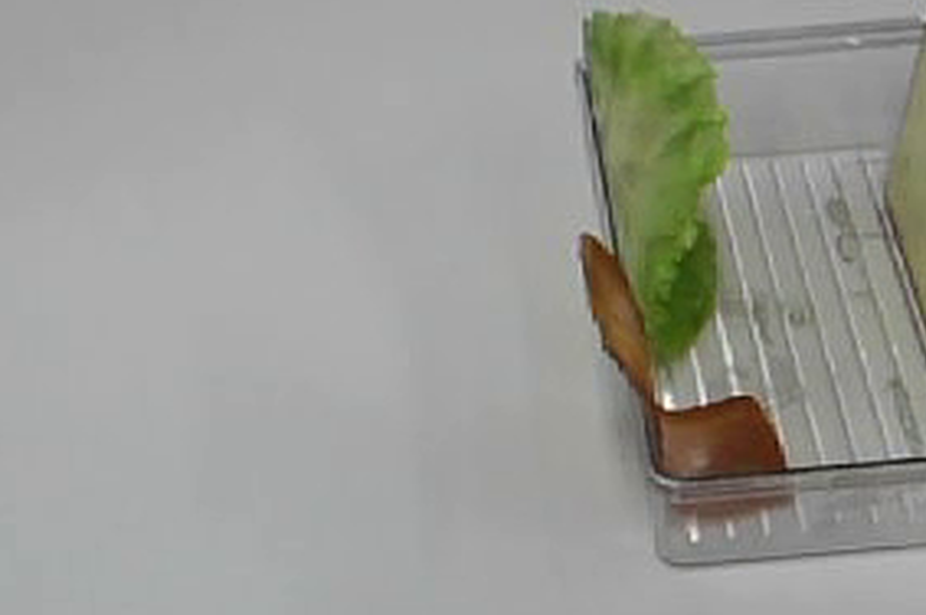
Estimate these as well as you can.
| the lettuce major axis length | 10 cm |
